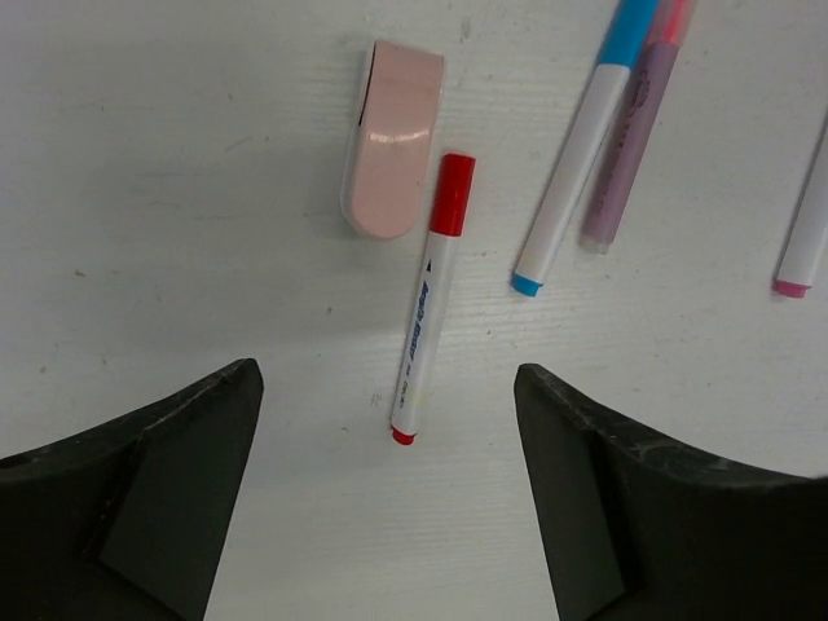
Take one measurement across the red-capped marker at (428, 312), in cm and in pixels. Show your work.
True size ≈ 12.3 cm
Opposite edges: (402, 444), (460, 153)
Size in pixels = √((460 - 402)² + (444 - 153)²) = 297 px
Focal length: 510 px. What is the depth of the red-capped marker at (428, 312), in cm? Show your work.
Distance = focal length · true size / size in pixels = 510 · 12.3 / 297 = 21.1 cm
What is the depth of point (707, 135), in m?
0.209
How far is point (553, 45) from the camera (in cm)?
19.0
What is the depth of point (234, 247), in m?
0.196
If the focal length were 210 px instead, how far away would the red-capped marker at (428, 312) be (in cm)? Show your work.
Distance = focal length · true size / size in pixels = 210 · 12.3 / 297 = 8.7 cm
